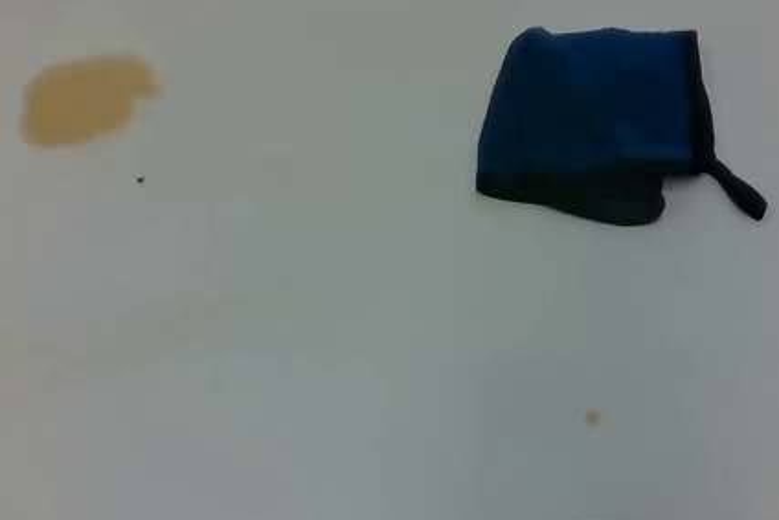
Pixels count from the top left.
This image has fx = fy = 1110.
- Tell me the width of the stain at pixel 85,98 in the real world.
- About 7.2 cm across.
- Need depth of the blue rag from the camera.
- Approximately 60.3 cm.
